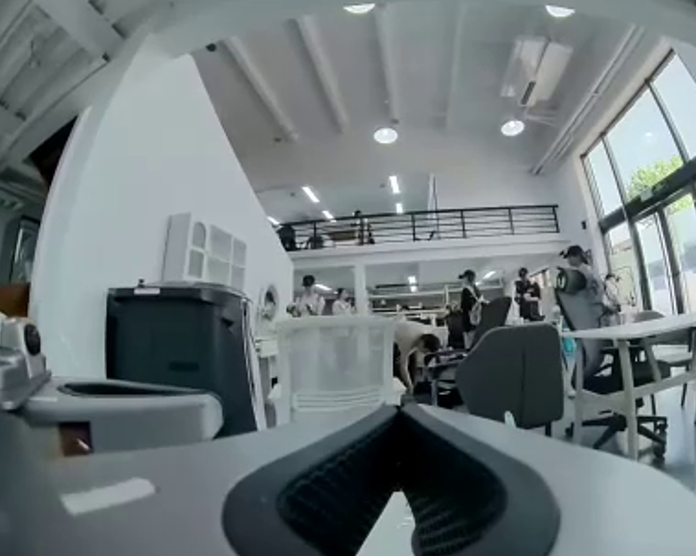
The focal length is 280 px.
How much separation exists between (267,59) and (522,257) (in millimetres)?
6479

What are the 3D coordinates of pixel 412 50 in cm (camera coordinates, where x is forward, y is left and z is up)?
(381.4, -95.3, 391.1)

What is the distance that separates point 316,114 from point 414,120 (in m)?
2.166

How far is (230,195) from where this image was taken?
334.7 cm

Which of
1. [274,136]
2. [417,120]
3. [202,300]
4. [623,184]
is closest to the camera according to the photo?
[202,300]

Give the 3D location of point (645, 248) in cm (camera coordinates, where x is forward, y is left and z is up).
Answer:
(281.6, -460.8, 43.8)

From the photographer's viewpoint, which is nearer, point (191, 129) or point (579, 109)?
point (191, 129)

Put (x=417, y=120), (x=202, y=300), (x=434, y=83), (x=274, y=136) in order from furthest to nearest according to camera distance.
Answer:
1. (x=274, y=136)
2. (x=417, y=120)
3. (x=434, y=83)
4. (x=202, y=300)

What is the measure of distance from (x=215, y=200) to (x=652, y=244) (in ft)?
20.102

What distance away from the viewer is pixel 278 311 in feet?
14.107

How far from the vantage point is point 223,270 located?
2893 mm

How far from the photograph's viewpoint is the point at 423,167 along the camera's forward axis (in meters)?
5.809

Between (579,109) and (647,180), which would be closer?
(647,180)

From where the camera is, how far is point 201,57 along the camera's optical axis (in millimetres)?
4123

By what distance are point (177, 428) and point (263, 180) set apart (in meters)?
6.867

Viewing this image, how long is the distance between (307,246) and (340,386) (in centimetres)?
593.2

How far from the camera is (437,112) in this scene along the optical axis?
5.195 metres

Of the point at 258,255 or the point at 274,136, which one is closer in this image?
the point at 258,255

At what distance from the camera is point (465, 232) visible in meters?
5.642

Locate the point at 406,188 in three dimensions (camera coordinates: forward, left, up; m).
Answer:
(6.170, -1.339, 2.120)

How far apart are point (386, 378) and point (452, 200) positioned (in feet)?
18.325

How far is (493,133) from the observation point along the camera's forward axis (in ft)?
17.748

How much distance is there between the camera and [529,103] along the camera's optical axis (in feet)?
11.877
